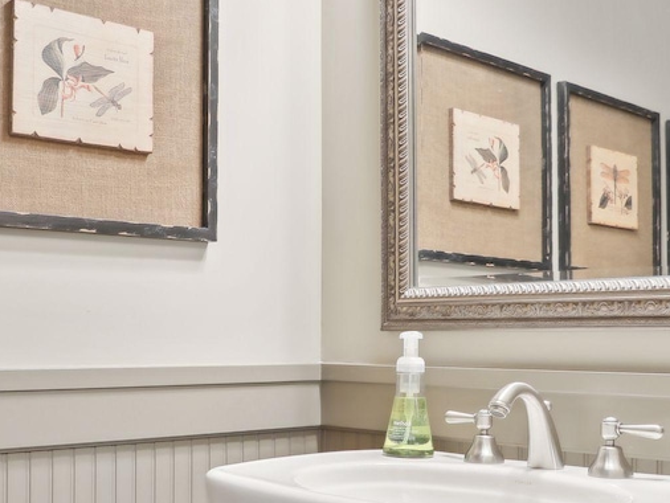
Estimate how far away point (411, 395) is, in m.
1.439
